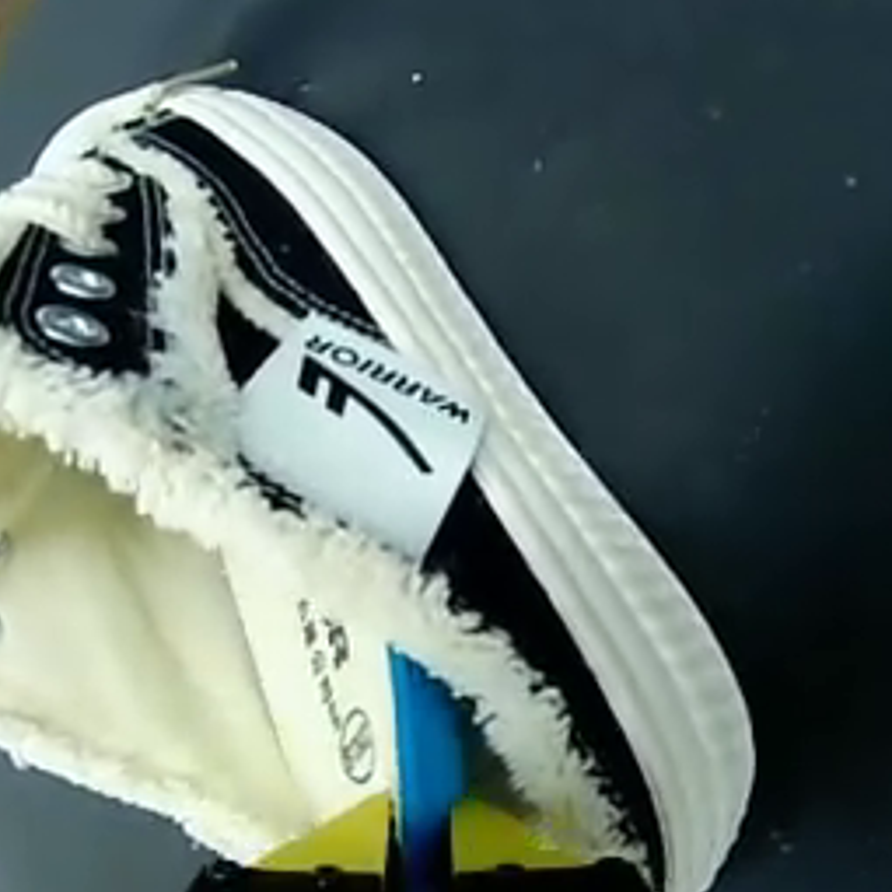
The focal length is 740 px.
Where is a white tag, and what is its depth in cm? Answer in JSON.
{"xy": [351, 425], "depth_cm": 10.7}
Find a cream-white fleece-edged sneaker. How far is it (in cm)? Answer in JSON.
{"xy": [26, 477], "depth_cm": 13.9}
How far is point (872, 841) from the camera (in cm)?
10.2
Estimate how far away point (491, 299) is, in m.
0.151
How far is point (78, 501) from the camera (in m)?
0.147
